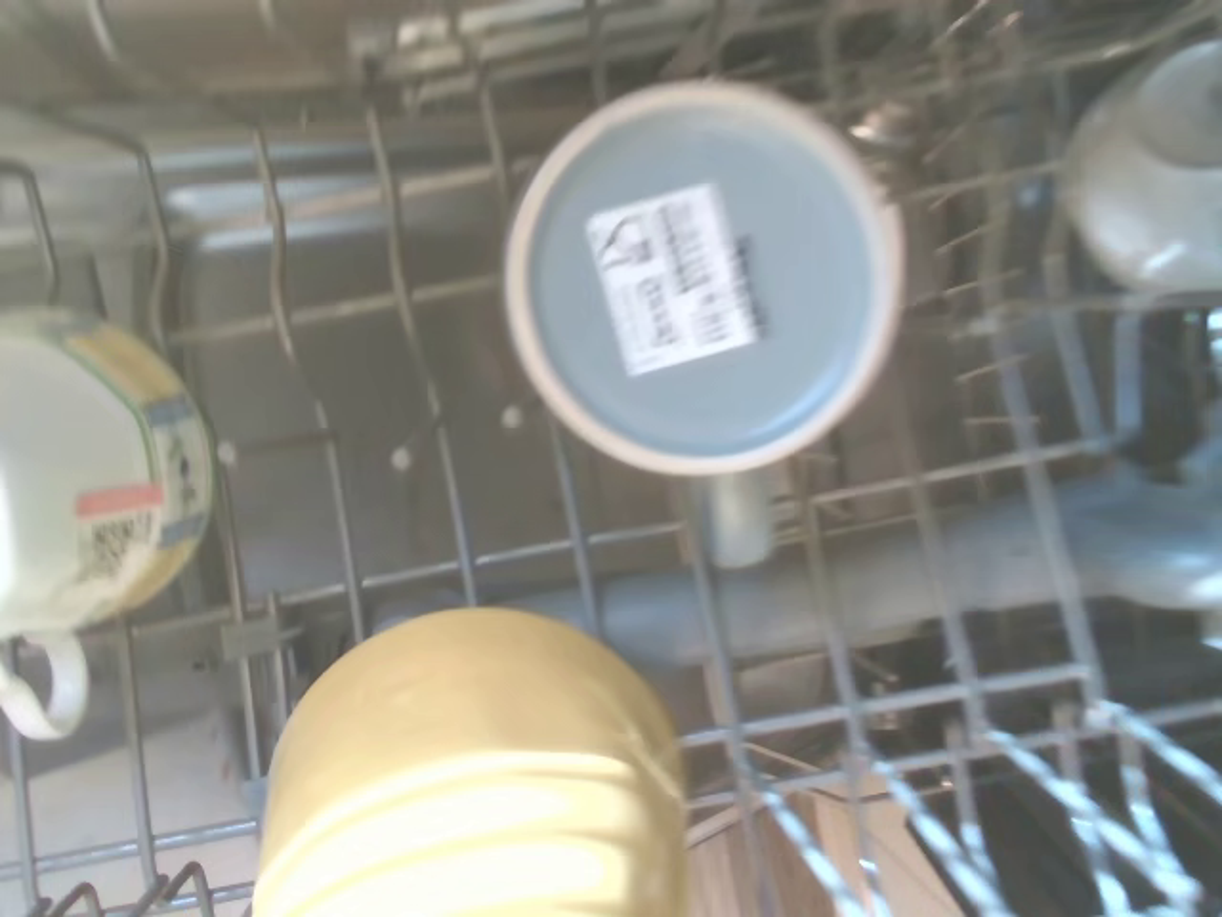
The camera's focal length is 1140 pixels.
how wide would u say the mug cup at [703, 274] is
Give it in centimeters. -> Around 7.6 cm
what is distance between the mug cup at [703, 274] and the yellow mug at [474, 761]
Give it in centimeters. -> Around 10.9 cm
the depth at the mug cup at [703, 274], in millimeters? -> Around 225 mm
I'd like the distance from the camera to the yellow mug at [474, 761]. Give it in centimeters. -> Around 23.6 cm
